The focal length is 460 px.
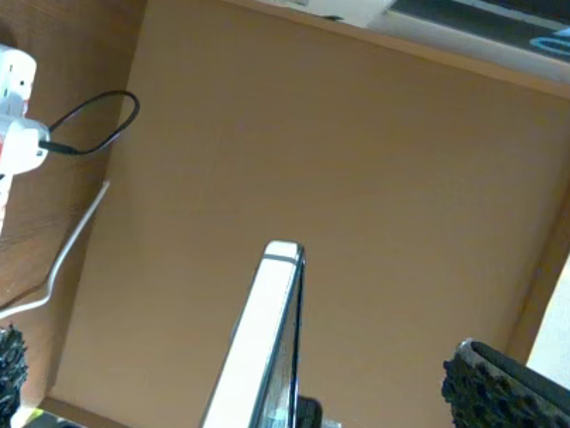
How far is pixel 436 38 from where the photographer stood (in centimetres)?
76.4

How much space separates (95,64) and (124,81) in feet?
0.479

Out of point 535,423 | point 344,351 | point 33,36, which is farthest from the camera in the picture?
point 344,351

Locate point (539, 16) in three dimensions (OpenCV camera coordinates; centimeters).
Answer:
(35.0, -27.3, 65.2)

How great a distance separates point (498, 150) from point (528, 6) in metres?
0.232

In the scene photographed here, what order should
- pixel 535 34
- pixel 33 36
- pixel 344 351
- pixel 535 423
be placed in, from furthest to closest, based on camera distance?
pixel 344 351, pixel 535 34, pixel 33 36, pixel 535 423

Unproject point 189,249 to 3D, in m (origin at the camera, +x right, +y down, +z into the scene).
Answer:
(-0.171, 0.062, 0.809)

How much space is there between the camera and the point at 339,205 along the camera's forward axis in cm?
79.3

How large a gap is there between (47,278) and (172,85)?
37.4cm

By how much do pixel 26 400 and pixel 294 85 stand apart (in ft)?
2.259

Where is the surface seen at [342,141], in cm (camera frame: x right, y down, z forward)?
(9.3, -12.1, 77.7)

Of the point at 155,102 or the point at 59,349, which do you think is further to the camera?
the point at 59,349

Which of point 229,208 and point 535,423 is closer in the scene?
point 535,423

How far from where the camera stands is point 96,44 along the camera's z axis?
593 millimetres

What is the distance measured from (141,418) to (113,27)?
0.696m

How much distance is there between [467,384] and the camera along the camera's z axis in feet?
0.323

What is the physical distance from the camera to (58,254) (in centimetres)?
68.1

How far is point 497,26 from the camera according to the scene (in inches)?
28.55

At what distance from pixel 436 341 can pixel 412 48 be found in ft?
1.638

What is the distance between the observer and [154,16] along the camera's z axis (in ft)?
2.459

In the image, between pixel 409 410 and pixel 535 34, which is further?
pixel 409 410

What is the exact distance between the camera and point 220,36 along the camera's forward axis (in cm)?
75.3

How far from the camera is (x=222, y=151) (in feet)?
2.563
